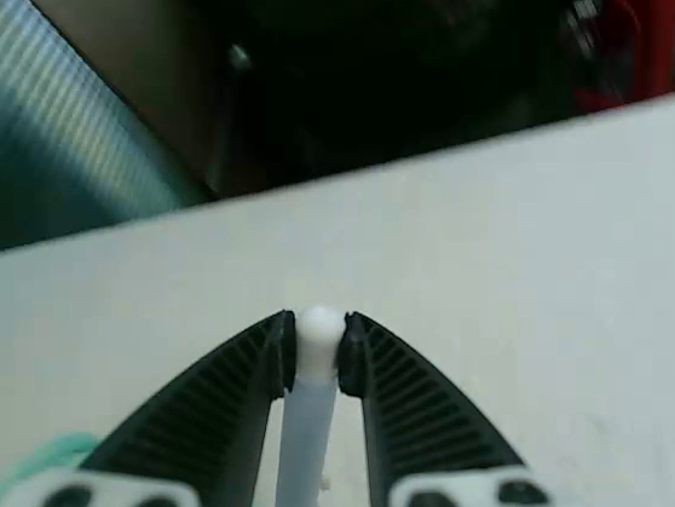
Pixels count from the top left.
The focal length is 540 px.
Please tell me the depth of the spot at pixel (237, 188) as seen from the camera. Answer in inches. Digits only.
45.4

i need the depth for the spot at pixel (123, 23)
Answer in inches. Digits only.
35.1

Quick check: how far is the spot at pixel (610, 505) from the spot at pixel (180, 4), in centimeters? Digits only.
104.4

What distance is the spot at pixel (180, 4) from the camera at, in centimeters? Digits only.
102.5

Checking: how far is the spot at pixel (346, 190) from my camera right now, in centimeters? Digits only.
49.9

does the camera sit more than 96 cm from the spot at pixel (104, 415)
No

